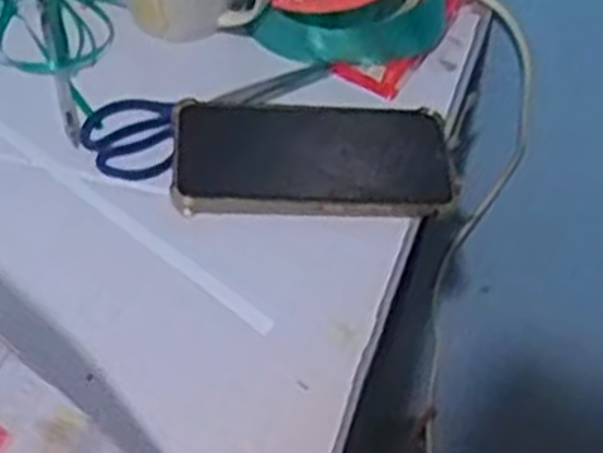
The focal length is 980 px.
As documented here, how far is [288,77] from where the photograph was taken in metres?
0.667

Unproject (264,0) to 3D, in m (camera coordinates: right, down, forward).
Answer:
(-0.024, -0.148, 0.643)

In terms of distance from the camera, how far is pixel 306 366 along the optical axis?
1.722ft

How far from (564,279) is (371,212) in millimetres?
388

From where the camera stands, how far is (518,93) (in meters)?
0.784

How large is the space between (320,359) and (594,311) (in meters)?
0.479

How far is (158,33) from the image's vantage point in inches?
26.78

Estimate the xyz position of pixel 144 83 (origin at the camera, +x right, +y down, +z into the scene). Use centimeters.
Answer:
(-10.9, -10.0, 67.6)

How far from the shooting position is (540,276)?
36.58 inches

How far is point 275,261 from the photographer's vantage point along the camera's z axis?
1.851 ft

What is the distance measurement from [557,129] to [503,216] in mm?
110

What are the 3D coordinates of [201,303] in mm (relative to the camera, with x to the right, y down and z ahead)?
(-56, 43, 544)

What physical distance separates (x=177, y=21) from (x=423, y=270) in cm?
42.0

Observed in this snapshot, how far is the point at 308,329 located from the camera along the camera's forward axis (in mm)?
540

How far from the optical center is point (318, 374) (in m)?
0.523

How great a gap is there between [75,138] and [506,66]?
0.337 metres

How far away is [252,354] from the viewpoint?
531 mm
